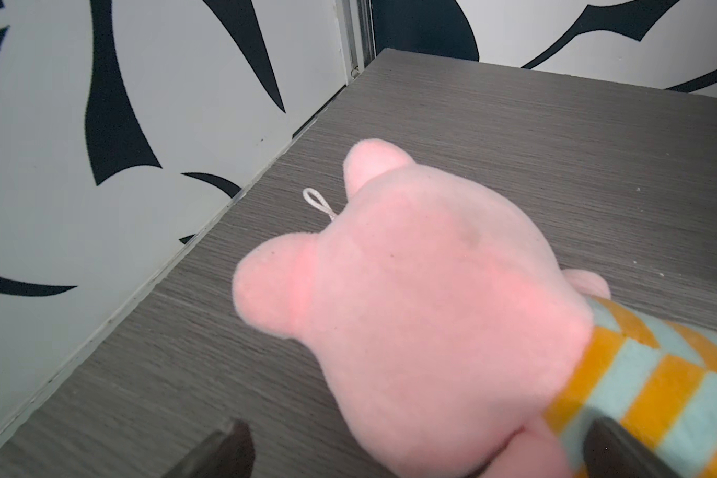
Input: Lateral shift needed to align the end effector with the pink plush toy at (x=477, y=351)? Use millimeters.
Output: Right by 18 millimeters.
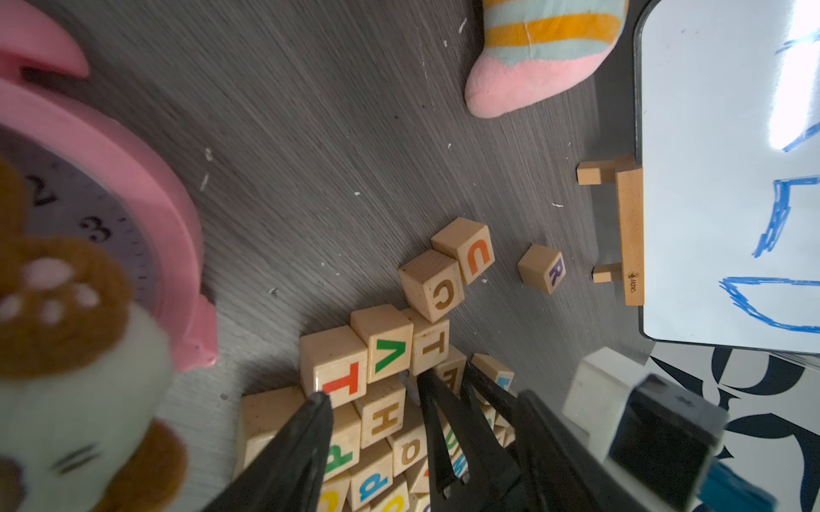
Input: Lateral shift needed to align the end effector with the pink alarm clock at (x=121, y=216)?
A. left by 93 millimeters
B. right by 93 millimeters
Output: A.
